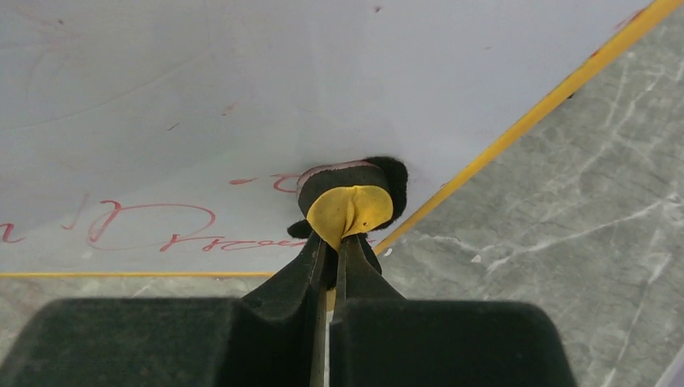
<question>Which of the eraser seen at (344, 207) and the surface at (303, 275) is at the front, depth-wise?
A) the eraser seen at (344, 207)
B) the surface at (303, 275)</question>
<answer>B</answer>
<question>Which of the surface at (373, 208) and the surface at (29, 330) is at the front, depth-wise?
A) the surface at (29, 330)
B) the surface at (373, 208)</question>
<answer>A</answer>
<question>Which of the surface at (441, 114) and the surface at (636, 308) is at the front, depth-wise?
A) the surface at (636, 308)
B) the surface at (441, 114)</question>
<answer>B</answer>
